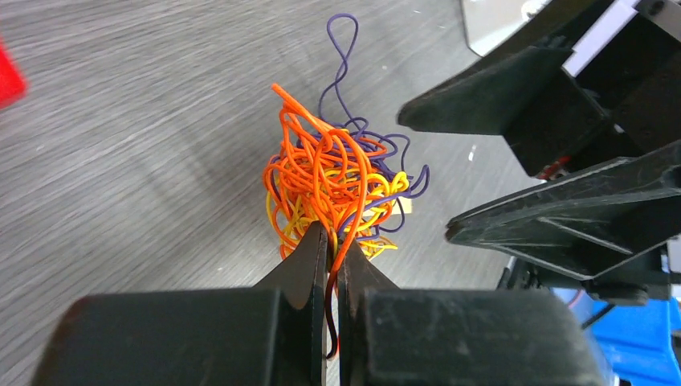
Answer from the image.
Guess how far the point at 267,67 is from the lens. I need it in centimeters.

Around 22.3 cm

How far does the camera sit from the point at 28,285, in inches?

Around 5.4 in

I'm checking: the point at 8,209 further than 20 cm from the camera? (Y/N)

N

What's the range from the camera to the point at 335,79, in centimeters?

Around 26.5 cm

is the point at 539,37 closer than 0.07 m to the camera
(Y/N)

N

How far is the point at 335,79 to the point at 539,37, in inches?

Around 5.6 in

